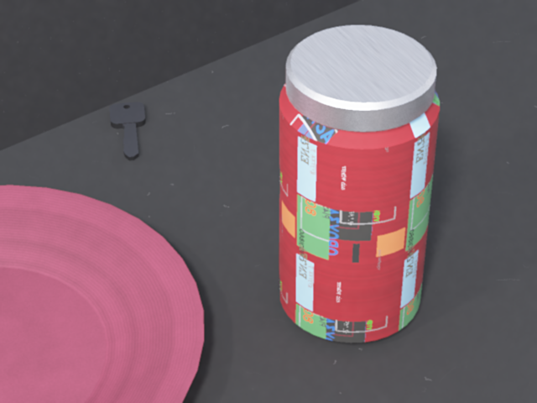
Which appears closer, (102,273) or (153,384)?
(153,384)

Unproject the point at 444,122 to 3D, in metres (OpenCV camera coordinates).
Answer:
(0.104, -0.046, 0.742)

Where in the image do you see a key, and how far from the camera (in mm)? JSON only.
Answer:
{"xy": [129, 122], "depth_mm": 738}

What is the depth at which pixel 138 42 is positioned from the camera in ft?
4.00

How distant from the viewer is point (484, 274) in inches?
25.23

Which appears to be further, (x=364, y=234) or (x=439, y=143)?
(x=439, y=143)

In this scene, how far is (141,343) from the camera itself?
0.59 meters

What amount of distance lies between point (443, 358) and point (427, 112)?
0.420 feet

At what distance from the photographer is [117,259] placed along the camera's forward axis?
632 millimetres

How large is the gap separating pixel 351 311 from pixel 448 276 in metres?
0.08

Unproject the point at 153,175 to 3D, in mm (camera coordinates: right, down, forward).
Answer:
(-64, -15, 705)

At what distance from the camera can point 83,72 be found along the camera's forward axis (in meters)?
1.19

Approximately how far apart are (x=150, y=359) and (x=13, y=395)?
6.4 centimetres

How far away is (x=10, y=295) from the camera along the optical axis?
625 mm

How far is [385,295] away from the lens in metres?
0.58

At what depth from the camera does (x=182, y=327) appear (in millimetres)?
589

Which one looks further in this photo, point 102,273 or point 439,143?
point 439,143

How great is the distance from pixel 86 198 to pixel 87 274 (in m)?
0.05
